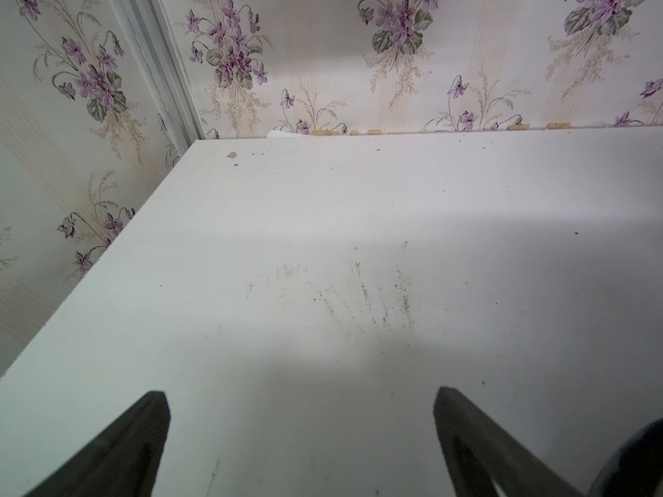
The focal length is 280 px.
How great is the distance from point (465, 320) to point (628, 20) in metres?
0.375

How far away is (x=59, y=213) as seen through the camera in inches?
10.51

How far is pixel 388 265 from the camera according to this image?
238 millimetres

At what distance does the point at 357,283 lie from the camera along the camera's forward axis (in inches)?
8.98

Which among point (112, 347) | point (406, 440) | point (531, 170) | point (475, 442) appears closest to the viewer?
point (475, 442)

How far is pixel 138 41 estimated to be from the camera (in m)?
0.344

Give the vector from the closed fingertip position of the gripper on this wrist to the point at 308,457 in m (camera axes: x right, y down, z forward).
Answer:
(-0.003, 0.058, 0.057)

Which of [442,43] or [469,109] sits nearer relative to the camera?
[442,43]

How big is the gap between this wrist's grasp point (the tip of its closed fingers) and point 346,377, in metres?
0.091

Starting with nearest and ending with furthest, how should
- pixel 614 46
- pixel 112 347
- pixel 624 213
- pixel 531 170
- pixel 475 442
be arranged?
pixel 475 442, pixel 112 347, pixel 624 213, pixel 531 170, pixel 614 46

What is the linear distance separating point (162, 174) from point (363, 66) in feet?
1.074

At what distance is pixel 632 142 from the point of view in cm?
33.2

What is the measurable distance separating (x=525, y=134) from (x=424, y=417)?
34.3 centimetres

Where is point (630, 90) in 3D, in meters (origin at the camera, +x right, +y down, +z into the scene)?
(0.355, -0.178, 0.368)

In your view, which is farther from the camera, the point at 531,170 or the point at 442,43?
the point at 442,43

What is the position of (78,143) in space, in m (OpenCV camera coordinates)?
(-0.284, -0.111, 0.283)

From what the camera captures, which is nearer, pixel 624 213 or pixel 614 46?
pixel 624 213

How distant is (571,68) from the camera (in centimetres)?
35.8

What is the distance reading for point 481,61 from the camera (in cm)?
36.0

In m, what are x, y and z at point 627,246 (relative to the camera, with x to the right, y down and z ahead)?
(0.226, -0.002, 0.238)

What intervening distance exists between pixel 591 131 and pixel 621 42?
0.293ft

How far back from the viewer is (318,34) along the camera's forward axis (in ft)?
1.175

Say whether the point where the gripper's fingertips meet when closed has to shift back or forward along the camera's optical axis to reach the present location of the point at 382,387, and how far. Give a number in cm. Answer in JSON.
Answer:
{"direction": "forward", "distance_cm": 8.0}

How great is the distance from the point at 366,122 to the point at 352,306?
0.989 feet

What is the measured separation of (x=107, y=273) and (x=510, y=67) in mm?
505

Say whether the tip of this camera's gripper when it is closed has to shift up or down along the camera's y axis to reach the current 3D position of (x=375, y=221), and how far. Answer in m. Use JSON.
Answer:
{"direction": "up", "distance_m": 0.074}

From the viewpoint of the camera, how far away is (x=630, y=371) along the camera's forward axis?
178 mm
